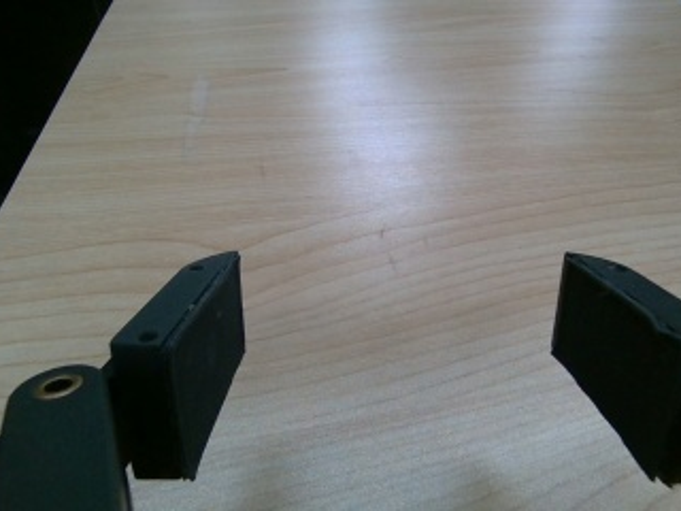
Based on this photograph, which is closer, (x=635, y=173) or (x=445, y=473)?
(x=445, y=473)

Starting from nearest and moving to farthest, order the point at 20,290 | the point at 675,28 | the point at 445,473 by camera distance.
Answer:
the point at 445,473
the point at 20,290
the point at 675,28

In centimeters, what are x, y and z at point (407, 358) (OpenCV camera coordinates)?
(2.1, 3.2, 14.2)

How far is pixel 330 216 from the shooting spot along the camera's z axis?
0.620 feet

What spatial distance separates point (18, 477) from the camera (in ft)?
0.164

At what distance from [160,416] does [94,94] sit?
25.0 centimetres

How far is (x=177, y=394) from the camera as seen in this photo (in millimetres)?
69

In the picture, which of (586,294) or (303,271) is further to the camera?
(303,271)

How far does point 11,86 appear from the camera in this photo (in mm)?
1137

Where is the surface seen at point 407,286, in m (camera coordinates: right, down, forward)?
(0.024, 0.011, 0.162)

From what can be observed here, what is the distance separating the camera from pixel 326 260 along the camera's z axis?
171 mm

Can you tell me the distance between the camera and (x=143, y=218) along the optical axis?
0.188m

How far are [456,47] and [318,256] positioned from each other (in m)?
0.221

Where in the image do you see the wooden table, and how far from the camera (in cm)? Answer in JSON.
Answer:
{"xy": [388, 137], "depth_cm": 23.2}

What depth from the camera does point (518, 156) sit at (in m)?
0.220

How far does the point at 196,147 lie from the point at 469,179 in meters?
0.129

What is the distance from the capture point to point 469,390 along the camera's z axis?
13.4 centimetres

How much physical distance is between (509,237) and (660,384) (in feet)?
0.379
